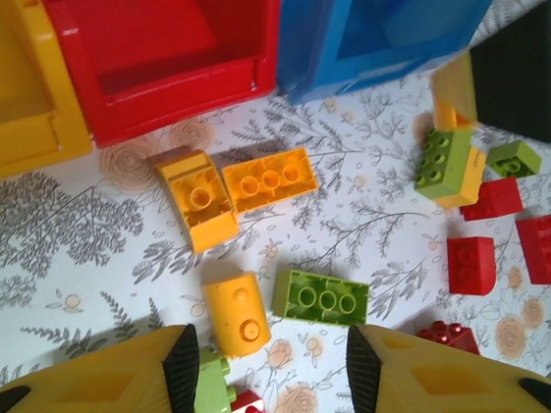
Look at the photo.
Someone told to hand over the left one of the small rounded orange-yellow plastic brick at (235, 313) and the flat lime green plastic brick at (321, 295), as seen in this photo, gives the small rounded orange-yellow plastic brick at (235, 313). Was that wrong?
a. yes
b. no
Answer: b. no
Viewed from the camera, which direction does the small rounded orange-yellow plastic brick at (235, 313) move if it trades places with the flat lime green plastic brick at (321, 295): left or right?
a. left
b. right
Answer: b. right
